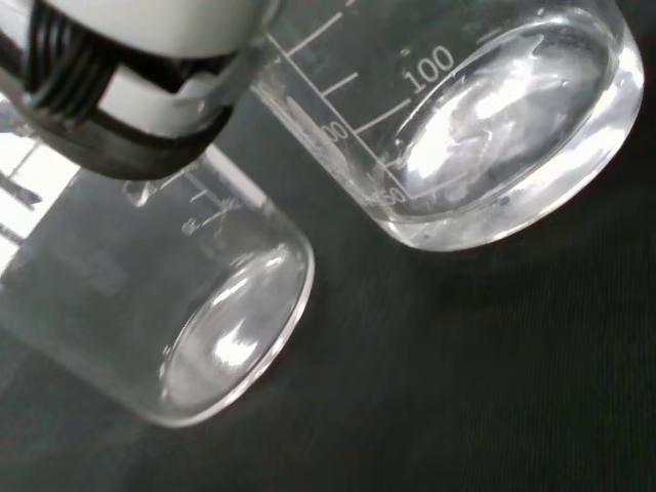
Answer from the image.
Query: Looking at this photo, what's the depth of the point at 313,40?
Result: Roughly 10.0 centimetres.
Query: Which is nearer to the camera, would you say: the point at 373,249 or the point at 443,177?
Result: The point at 443,177.
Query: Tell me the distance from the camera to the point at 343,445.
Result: Roughly 11.5 centimetres.
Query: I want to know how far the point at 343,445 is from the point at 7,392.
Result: Roughly 20.6 centimetres.
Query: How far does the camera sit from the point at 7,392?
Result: Roughly 26.6 centimetres.
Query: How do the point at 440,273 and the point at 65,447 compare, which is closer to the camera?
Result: The point at 440,273.
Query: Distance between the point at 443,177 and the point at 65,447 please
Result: Roughly 14.8 centimetres.
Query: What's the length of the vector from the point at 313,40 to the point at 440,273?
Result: Roughly 5.4 centimetres.
